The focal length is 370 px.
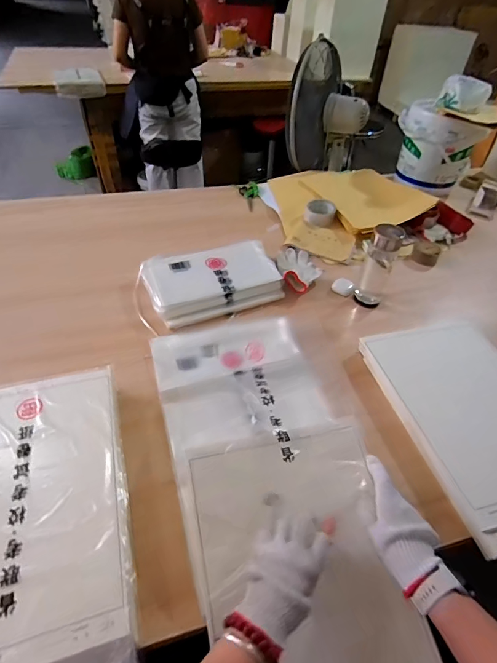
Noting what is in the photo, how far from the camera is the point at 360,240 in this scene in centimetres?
106.3

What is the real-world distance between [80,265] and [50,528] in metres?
0.784

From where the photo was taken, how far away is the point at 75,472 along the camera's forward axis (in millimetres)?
521

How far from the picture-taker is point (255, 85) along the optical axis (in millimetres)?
2305

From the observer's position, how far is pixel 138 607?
46.4 centimetres

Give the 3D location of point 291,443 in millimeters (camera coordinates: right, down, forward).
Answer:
(62, 163, 544)

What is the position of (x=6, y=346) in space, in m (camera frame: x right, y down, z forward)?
(-0.601, 0.037, 0.929)

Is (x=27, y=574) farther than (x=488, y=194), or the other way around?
(x=488, y=194)

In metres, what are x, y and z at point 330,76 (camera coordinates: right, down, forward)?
(0.295, -0.914, 1.342)

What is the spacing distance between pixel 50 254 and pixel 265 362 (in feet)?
2.380

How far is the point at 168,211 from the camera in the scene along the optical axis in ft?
4.078

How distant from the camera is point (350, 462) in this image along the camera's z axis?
0.546 m

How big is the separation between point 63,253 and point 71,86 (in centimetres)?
159.5

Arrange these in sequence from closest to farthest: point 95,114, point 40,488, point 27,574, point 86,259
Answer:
1. point 27,574
2. point 40,488
3. point 86,259
4. point 95,114

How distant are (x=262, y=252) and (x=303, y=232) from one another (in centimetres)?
22.3

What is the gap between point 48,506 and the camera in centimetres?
48.8

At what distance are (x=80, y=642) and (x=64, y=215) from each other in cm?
106.3

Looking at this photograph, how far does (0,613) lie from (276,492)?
335mm

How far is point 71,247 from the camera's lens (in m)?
1.089

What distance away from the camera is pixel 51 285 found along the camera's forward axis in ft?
3.375

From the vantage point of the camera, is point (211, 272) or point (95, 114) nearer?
point (211, 272)

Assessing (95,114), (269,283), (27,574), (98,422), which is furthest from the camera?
(95,114)

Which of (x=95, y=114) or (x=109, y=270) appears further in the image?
(x=95, y=114)
